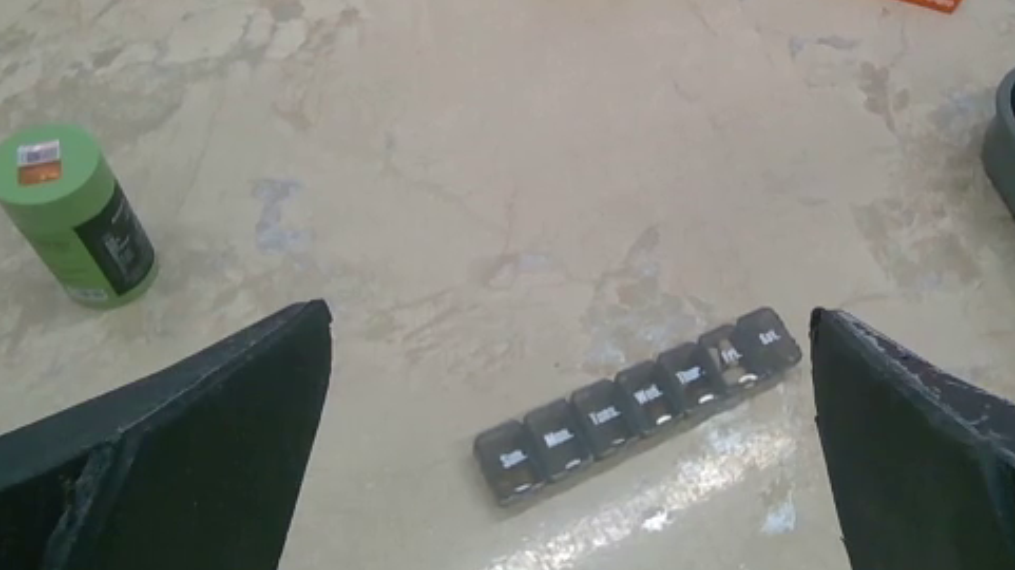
is the green bottle at 47,174 thinner than 120 millimeters across
Answer: yes
What's the z-distance of the green bottle at 47,174 from the camera (millimetres)? Leave out the unit.
Answer: 391
wondering how long the green bottle at 47,174 is
Report lengths in millimetres. Leave out the unit.
Answer: 109
